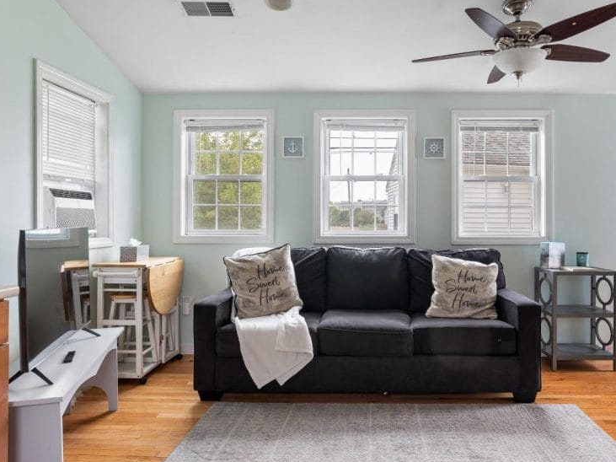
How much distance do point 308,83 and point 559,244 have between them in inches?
90.7

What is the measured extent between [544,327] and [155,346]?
293 centimetres

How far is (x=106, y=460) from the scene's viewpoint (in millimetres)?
2228

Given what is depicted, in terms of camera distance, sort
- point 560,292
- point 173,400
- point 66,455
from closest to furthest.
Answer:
point 66,455 < point 173,400 < point 560,292

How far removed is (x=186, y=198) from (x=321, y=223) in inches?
45.3

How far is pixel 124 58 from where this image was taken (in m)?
3.47

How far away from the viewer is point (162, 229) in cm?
398

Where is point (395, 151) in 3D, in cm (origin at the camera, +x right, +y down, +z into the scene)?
(74, -66, 382)

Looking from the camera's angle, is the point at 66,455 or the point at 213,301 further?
the point at 213,301

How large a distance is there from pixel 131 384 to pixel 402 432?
1.84 m

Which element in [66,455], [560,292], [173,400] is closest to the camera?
[66,455]

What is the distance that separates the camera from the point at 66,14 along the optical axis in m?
2.98

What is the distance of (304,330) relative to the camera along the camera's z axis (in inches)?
110

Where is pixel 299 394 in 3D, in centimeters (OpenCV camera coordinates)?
(-4, 101, 296)

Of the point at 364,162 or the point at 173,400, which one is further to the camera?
the point at 364,162

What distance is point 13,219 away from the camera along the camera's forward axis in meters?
2.60

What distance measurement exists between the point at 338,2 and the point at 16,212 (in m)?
2.08

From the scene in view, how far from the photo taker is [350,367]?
280cm

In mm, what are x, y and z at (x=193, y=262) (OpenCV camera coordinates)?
(-909, 252, 3935)

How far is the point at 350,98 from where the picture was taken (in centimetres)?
377

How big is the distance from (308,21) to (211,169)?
1.59m

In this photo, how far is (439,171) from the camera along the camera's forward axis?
12.2 feet

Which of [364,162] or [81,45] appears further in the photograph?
[364,162]
